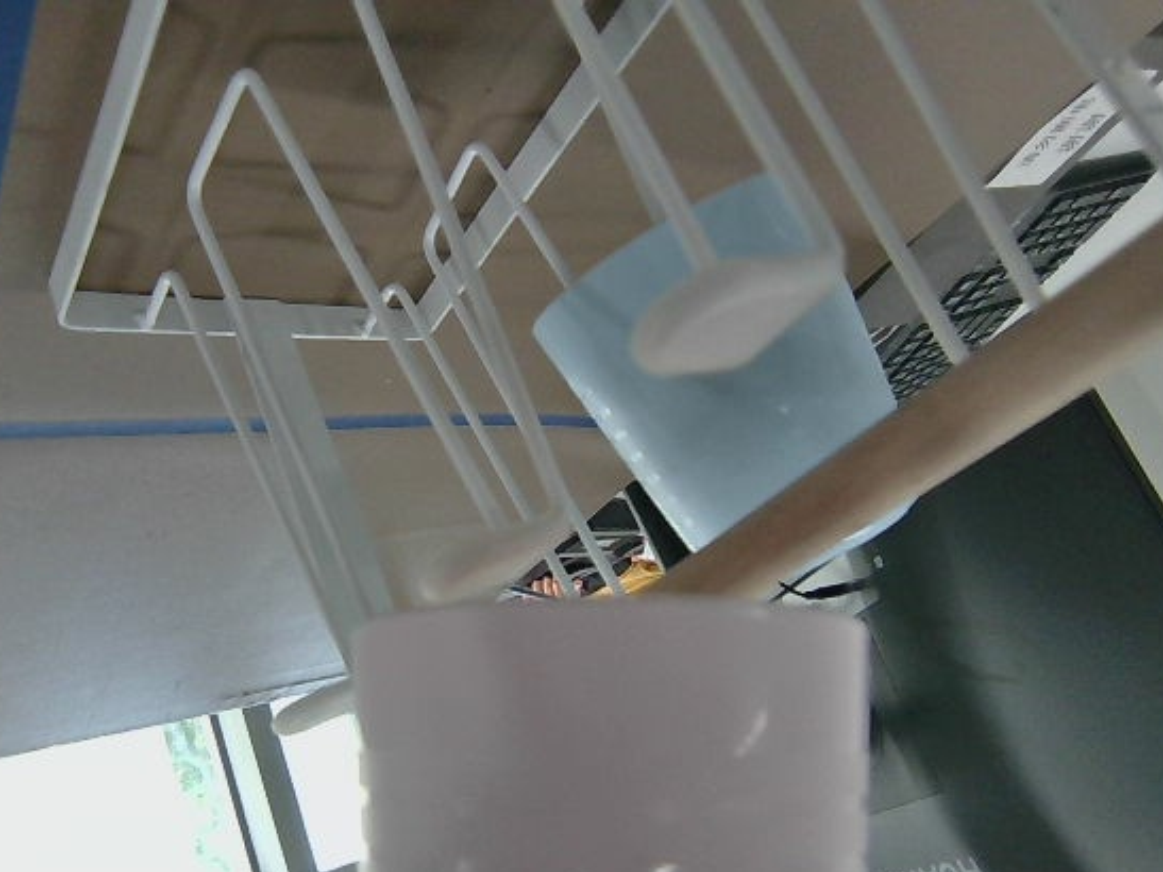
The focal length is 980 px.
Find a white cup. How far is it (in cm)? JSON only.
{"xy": [619, 787], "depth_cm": 9.1}
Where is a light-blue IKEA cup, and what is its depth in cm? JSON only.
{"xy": [717, 441], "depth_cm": 22.5}
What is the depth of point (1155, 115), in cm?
12.1
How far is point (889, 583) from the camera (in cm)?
64.5
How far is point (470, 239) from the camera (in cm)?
33.9
